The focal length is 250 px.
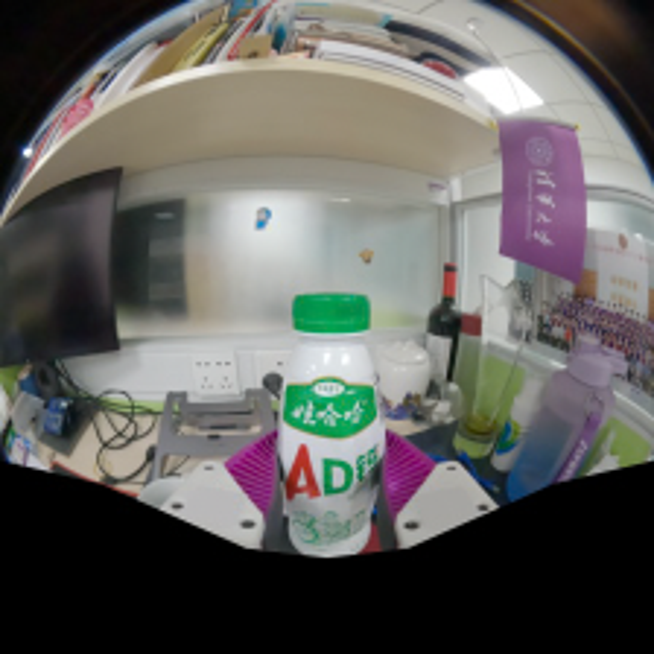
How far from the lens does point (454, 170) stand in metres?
0.382

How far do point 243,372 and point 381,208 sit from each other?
399 millimetres

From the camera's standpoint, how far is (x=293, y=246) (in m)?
0.433

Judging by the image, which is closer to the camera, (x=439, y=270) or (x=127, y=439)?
(x=127, y=439)

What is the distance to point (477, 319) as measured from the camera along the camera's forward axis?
0.369 metres

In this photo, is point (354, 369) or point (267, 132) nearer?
point (354, 369)

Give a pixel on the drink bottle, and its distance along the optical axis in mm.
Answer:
(331,424), 93 mm

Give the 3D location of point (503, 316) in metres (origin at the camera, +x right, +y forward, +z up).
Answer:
(0.290, 0.350, 0.015)

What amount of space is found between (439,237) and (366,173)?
0.694 ft

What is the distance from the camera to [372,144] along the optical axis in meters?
0.326

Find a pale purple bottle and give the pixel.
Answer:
[562,418]

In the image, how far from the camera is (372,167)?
0.407 metres

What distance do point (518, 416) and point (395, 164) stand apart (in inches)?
18.34

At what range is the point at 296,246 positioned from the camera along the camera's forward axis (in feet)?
1.426

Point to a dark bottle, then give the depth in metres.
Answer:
(445, 337), 0.441 metres

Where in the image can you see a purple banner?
(538, 191)

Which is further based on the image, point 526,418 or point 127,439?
point 127,439

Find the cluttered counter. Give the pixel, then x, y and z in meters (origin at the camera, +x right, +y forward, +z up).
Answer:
(132, 439), at (-0.345, 0.310, -0.201)

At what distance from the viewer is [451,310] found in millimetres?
437

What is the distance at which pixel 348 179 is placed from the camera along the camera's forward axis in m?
0.406

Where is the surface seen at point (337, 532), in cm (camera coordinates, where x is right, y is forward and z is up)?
(0.4, 9.8, -10.7)

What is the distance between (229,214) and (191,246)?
0.088 m

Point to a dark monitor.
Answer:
(59, 270)
